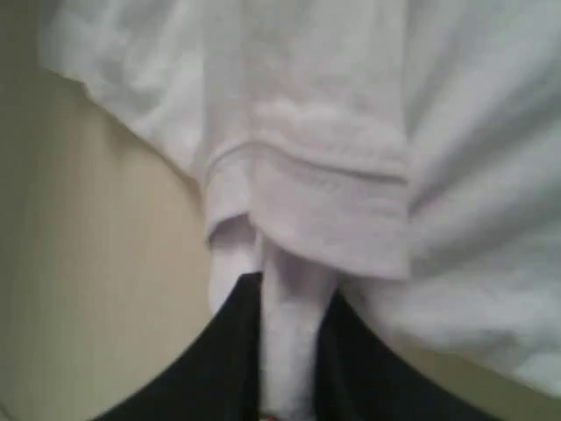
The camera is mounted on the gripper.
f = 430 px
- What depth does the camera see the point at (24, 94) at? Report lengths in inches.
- 12.8in
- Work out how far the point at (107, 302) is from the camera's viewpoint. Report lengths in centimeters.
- 31.2cm
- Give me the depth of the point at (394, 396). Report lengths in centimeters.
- 6.3cm
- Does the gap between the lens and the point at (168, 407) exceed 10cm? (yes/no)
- no
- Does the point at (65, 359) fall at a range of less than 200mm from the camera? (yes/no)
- no
